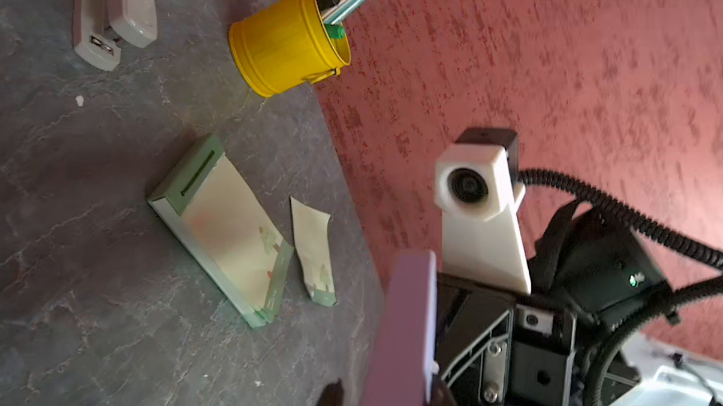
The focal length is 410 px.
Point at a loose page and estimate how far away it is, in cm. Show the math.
Position in the image: (312, 252)
Opposite edges: (309, 207), (319, 304)
Span in pixels = √((319 − 309)² + (304 − 207)²) = 98 px
True span ≈ 11.7 cm
Depth = focal length × true span ÷ span in pixels = 410 × 11.7 ÷ 98 = 48.9 cm
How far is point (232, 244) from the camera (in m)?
0.351
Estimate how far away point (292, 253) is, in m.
0.473
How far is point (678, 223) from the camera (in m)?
0.680
